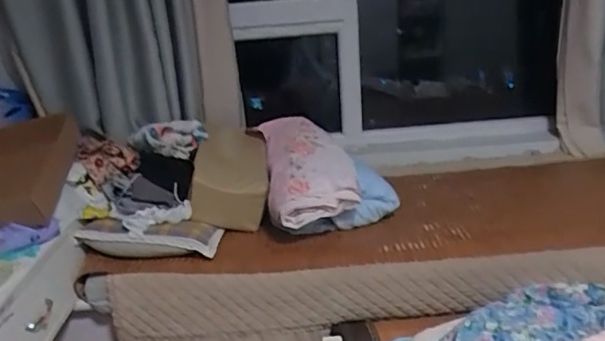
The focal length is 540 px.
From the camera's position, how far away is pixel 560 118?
1773mm

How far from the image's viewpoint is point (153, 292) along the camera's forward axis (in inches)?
51.84

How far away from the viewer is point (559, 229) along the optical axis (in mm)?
1392

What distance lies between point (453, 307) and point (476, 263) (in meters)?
0.13

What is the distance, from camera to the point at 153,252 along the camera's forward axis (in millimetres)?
1375

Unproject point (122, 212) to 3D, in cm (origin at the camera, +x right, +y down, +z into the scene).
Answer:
(-47.9, 11.2, 143.2)

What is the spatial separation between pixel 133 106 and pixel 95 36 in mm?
253

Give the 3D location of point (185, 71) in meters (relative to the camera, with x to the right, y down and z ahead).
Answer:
(-0.404, -0.343, 1.857)

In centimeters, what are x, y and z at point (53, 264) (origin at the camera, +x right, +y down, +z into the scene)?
(-62.9, 23.6, 135.5)

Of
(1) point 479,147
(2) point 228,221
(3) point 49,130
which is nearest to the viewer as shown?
(2) point 228,221

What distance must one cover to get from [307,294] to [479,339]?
42.2cm

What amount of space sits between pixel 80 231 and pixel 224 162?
421mm

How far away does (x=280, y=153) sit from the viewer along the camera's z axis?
161.4 cm

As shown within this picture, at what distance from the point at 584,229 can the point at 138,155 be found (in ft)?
3.95

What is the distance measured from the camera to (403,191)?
5.411ft

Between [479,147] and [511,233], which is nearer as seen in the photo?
[511,233]

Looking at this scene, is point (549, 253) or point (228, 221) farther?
point (228, 221)

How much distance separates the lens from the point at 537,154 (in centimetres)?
185.7

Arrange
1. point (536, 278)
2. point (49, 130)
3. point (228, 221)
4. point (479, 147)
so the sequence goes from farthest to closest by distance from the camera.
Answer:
1. point (479, 147)
2. point (49, 130)
3. point (228, 221)
4. point (536, 278)

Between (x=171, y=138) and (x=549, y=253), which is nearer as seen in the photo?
(x=549, y=253)

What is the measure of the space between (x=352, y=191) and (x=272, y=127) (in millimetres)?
501

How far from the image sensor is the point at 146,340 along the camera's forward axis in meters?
1.36

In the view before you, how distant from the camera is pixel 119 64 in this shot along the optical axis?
1769 millimetres
